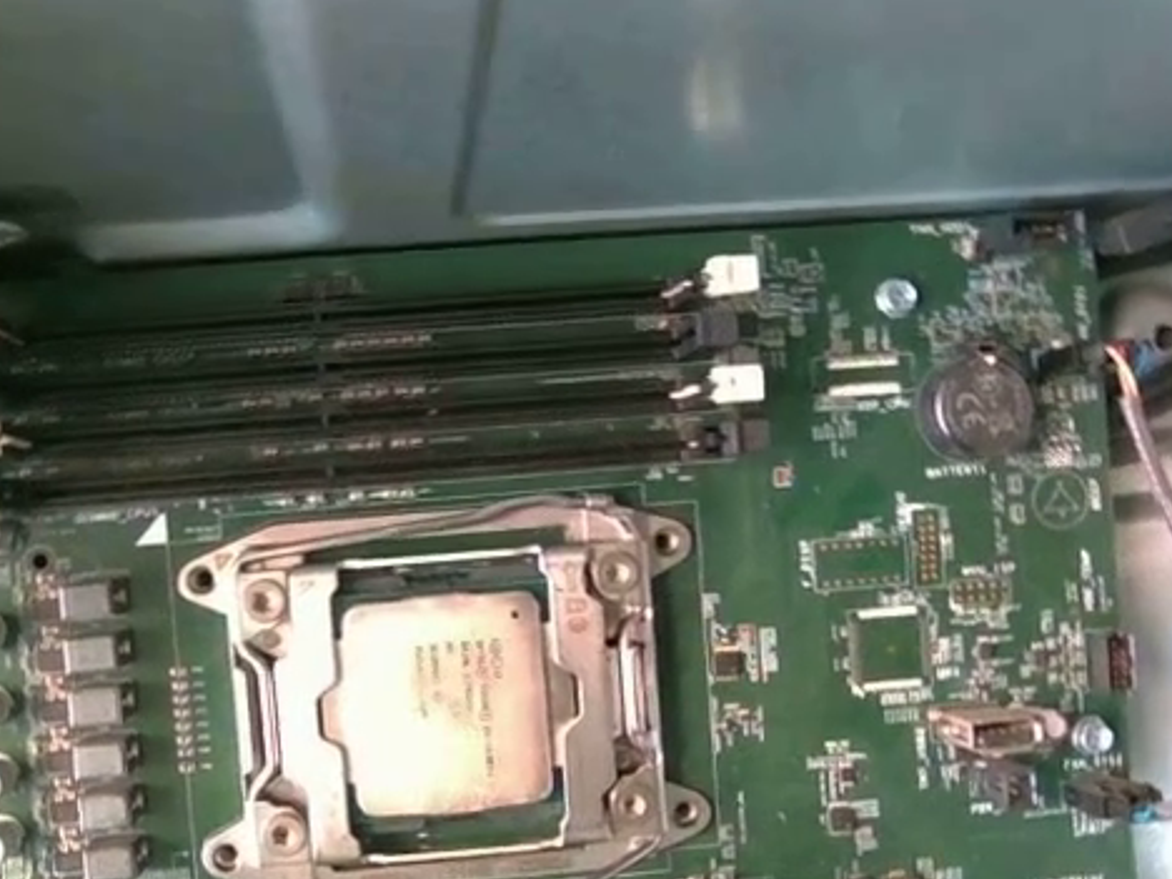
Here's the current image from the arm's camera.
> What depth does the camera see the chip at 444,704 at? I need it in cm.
Approximately 19.3 centimetres
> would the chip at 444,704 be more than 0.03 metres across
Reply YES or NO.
YES
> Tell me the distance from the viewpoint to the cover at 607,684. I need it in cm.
Approximately 19.5 centimetres
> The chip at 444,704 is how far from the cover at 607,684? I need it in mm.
Approximately 32 millimetres
